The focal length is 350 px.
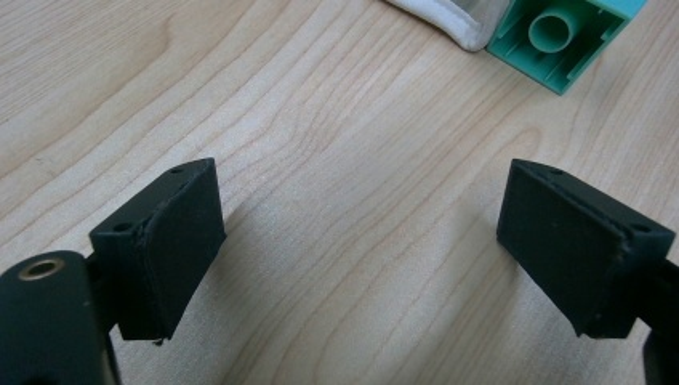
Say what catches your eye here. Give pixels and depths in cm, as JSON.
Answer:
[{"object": "teal block", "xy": [564, 37], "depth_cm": 10.0}]

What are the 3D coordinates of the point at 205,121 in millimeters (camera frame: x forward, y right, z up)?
(115, -44, 24)

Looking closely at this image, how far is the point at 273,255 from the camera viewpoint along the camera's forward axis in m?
0.099

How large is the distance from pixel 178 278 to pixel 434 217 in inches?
2.77

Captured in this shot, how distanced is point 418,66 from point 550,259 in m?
0.082

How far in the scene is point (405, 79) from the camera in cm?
12.3

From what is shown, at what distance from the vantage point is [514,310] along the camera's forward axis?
0.094 m

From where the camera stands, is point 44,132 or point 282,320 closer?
point 282,320

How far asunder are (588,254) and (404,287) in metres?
0.046

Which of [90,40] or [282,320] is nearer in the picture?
[282,320]

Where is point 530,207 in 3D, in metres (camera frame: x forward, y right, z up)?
(0.077, 0.043, -0.003)

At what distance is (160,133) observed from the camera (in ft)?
0.371

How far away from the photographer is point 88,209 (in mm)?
103

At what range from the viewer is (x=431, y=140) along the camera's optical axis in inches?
4.48

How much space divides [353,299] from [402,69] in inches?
3.21

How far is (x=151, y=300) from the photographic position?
0.200 feet

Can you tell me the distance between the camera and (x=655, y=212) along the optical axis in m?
0.105
